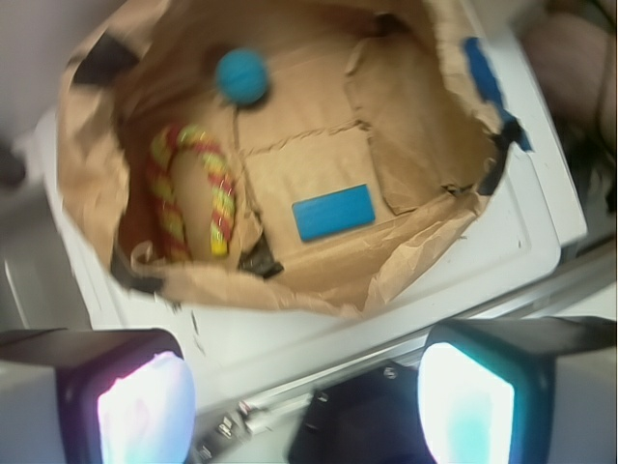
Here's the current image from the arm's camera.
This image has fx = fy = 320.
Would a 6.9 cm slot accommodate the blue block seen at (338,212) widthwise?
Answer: yes
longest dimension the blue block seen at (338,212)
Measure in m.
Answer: 0.062 m
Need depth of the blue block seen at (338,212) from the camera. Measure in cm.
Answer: 25.6 cm
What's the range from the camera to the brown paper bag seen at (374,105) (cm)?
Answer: 27.0 cm
